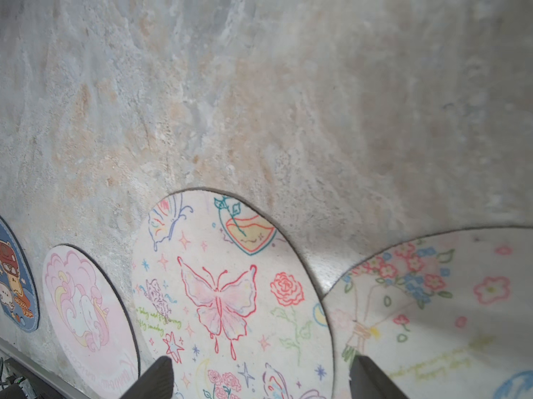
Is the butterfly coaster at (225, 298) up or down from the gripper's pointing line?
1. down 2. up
1
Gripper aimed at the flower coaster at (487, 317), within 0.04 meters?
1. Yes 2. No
2
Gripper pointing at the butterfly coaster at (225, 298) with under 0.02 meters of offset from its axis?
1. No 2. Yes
1
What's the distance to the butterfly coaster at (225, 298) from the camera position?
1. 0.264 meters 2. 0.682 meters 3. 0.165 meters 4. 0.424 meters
3
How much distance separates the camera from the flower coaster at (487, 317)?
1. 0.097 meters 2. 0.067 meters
1
